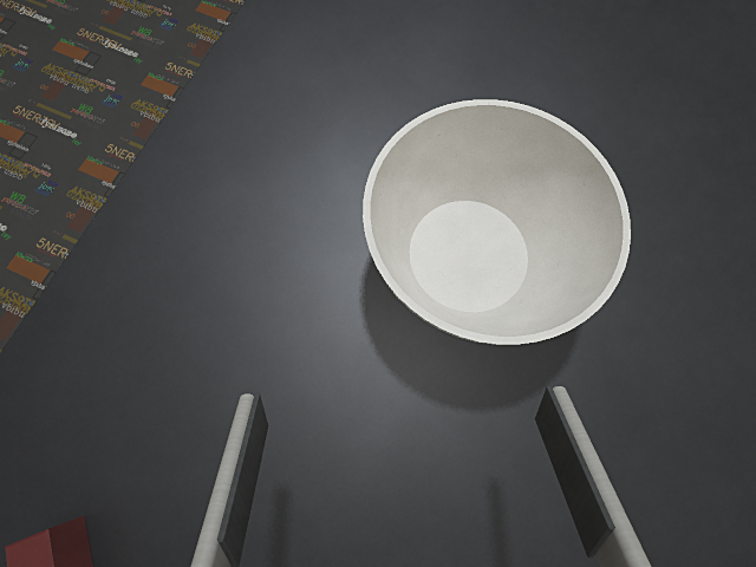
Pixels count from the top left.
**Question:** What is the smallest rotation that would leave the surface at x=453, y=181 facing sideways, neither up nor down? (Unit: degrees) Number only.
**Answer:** 29

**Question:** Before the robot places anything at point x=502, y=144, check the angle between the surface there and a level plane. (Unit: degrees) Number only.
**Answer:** 70

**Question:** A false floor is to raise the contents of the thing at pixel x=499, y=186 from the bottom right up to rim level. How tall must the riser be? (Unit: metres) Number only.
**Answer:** 0.053

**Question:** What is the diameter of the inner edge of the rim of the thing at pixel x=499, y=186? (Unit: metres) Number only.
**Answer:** 0.107

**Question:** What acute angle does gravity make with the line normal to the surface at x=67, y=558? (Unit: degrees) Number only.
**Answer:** 90

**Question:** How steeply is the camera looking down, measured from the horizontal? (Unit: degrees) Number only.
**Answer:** 74

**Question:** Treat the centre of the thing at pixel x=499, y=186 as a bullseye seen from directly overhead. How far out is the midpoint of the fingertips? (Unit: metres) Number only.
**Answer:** 0.090

